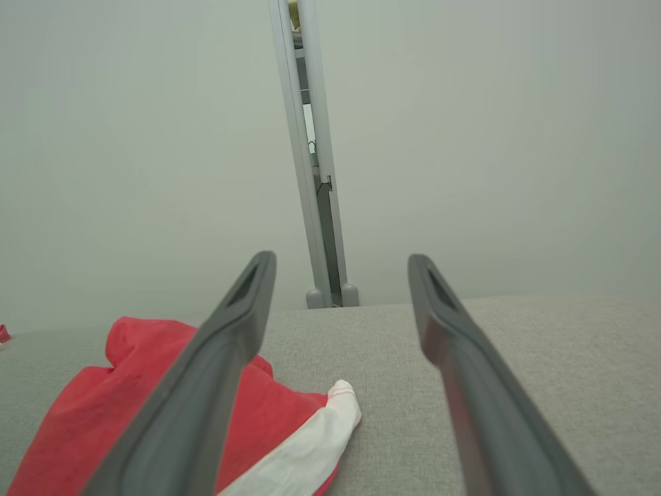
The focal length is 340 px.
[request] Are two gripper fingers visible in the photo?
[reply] Yes, two are visible.
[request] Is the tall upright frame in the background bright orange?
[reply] No, it's grey.
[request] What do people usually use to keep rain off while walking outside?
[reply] An umbrella
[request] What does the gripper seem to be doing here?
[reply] It seems to be getting ready to handle the crumpled fabric on the surface.
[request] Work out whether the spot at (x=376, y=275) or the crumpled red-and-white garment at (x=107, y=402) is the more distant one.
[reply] spot at (x=376, y=275)
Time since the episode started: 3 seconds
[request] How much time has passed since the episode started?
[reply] 3 seconds have passed since the episode started.
